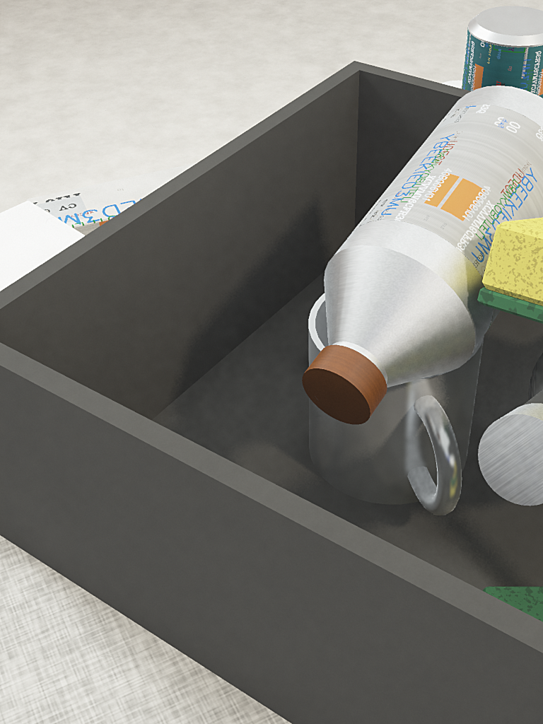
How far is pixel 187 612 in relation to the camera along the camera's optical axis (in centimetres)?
38.8

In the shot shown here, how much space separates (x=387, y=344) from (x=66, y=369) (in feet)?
0.495

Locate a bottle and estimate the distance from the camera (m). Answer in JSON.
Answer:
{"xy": [428, 254], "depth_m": 0.376}

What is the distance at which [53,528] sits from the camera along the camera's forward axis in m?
0.421

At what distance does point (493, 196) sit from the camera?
0.397 m

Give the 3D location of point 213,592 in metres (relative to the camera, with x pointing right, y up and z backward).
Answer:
(-0.021, -0.084, -0.365)

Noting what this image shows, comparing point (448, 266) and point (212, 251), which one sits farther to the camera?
point (212, 251)

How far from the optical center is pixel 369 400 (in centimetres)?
37.0

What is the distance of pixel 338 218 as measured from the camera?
0.602 metres

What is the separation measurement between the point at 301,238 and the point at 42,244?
0.482ft

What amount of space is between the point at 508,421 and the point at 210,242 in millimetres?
224

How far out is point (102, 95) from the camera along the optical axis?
2.589m

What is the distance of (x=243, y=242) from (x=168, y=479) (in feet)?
0.697

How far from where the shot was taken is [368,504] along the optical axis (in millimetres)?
467

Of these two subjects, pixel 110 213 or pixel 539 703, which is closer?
pixel 539 703

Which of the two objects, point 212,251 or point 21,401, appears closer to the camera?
point 21,401

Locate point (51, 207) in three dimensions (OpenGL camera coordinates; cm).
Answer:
(-13.4, 9.4, -60.9)

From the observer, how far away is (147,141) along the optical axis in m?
2.392
